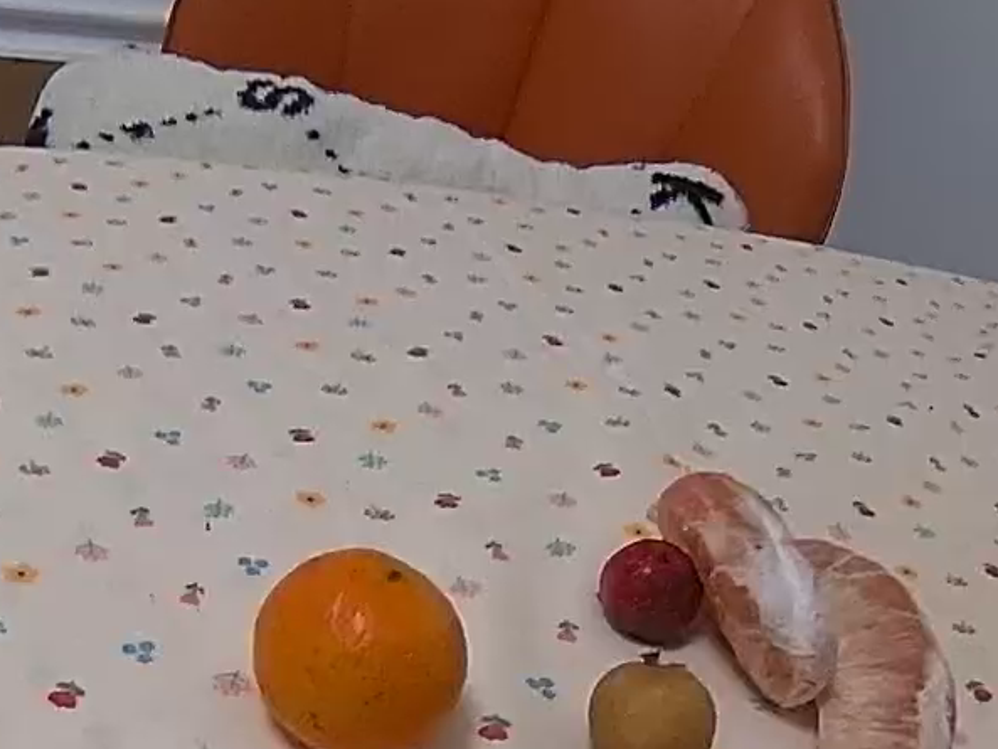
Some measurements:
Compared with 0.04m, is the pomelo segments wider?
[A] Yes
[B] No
[B] No
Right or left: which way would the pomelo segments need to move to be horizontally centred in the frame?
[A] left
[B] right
[A] left
